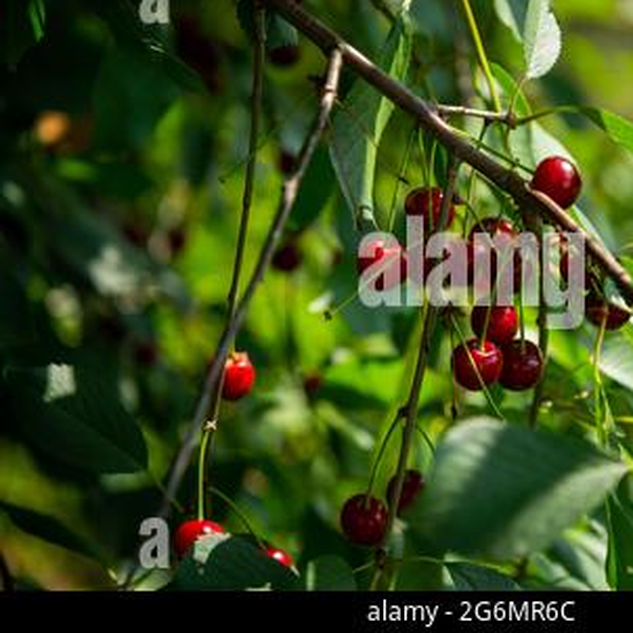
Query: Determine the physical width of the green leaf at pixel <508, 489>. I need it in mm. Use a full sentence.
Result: To fit around the green leaf at pixel <508, 489>, the fingers should spread 44 millimetres.
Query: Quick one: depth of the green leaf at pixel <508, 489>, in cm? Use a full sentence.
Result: Looking through the camera, the green leaf at pixel <508, 489> is about 52.5 centimetres away.
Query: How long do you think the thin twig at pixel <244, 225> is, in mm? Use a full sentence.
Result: The object referred to as the thin twig at pixel <244, 225> is roughly 197 millimetres long.
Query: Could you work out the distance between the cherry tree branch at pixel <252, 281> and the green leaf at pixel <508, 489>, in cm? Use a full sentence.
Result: The cherry tree branch at pixel <252, 281> and the green leaf at pixel <508, 489> are 11.3 centimetres apart.
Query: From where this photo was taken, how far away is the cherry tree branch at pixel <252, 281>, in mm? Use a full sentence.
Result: Relative to the camera, the cherry tree branch at pixel <252, 281> sits at a depth of 559 millimetres.
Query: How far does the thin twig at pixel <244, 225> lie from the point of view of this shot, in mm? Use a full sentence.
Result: The z-distance from the camera to the thin twig at pixel <244, 225> is 595 millimetres.
